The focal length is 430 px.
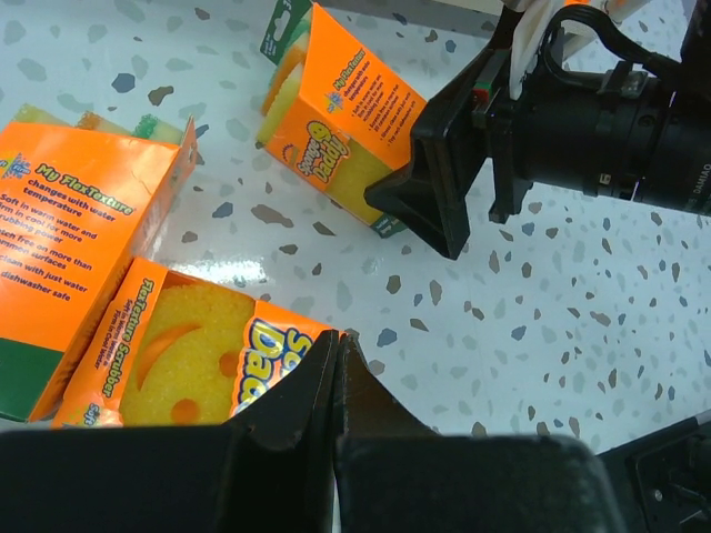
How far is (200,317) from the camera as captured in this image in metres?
0.236

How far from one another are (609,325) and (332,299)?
0.996ft

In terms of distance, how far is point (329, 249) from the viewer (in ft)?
1.052

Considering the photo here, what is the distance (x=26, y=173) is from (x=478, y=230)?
12.63 inches

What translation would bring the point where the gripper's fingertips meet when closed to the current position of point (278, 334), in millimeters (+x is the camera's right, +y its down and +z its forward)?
(-40, 13, 101)

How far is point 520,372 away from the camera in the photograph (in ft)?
1.239

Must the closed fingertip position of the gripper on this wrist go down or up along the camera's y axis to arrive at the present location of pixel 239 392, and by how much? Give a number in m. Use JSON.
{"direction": "down", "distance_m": 0.042}

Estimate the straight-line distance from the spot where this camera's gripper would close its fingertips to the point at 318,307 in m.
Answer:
0.162

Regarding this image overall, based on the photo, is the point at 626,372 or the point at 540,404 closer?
the point at 540,404

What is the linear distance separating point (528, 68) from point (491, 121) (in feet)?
0.103

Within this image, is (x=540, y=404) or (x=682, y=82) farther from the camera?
(x=540, y=404)

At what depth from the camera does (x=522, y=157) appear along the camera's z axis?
0.714 ft

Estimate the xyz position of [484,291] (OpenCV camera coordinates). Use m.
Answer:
(0.106, 0.019, 0.377)

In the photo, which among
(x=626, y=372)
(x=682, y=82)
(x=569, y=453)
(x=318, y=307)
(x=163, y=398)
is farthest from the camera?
(x=626, y=372)

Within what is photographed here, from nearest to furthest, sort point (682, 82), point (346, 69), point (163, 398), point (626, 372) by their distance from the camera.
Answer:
point (682, 82) < point (163, 398) < point (346, 69) < point (626, 372)

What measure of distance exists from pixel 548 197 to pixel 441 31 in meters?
0.193

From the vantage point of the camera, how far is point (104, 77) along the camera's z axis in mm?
275

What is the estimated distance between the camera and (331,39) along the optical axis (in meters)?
0.267

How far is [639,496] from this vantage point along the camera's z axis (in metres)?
0.403

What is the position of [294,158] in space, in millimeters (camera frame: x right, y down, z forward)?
(-47, -78, 302)

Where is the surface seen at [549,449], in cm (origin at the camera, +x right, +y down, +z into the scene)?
(1.4, 1.4, 3.3)

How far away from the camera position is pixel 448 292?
360 millimetres

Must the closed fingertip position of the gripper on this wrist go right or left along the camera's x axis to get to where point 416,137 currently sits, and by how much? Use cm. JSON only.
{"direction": "right", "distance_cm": 3.1}

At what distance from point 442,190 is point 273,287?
140mm

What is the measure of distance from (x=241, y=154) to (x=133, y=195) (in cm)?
11.6

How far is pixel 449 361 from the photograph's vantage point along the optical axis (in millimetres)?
348

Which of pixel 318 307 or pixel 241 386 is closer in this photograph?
pixel 241 386
